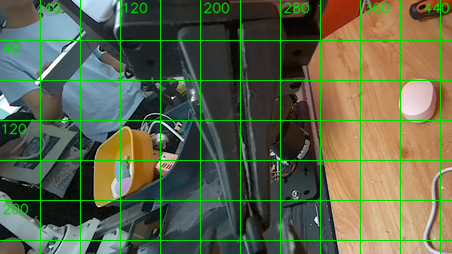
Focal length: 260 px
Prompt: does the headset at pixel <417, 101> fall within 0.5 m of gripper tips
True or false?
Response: true

